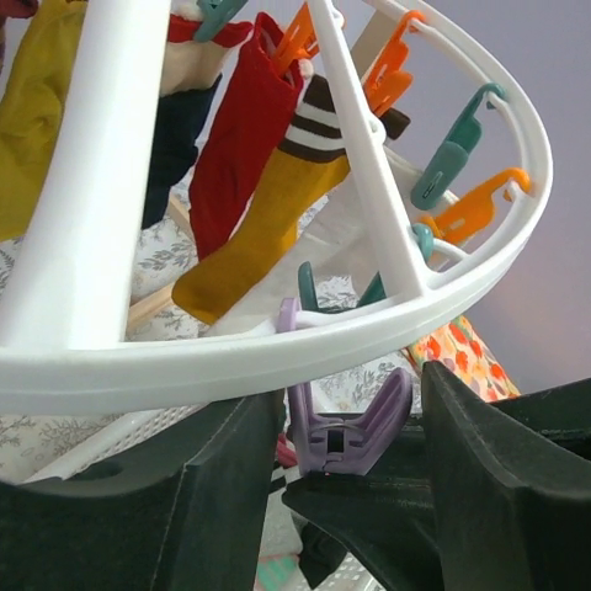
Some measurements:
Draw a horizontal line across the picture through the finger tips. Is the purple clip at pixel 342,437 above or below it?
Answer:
below
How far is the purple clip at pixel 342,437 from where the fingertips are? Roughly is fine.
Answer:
0.02m
